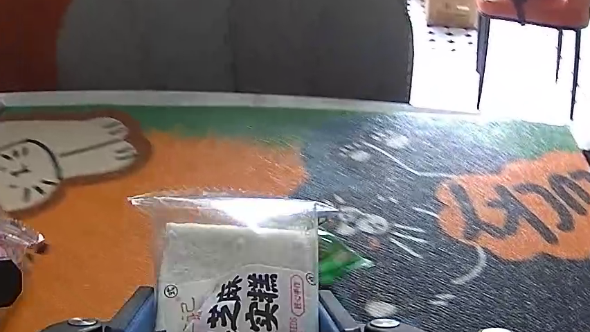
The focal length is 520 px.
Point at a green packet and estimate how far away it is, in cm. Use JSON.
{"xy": [339, 258], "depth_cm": 29.6}
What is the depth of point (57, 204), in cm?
40.4
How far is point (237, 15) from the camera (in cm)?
66.2
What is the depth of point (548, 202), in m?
0.338
